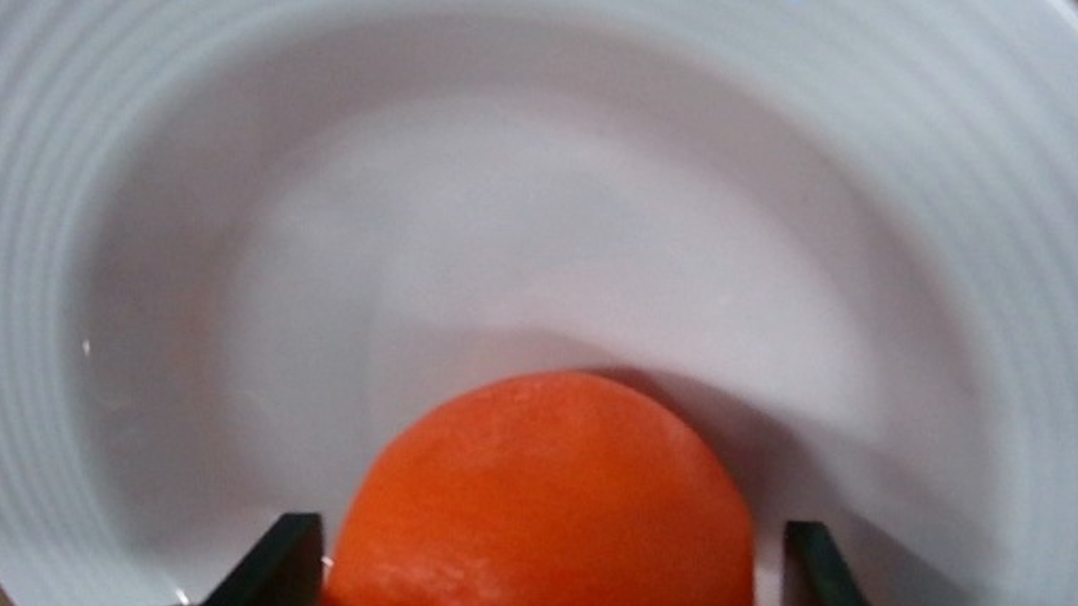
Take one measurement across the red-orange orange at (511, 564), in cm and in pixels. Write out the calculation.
Physical size: about 6.6 cm
Endpoints: (331, 564), (752, 564)
Size in the image = 752 - 331 = 421 px
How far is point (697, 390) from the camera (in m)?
0.142
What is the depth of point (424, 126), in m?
0.128
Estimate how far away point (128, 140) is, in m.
0.127
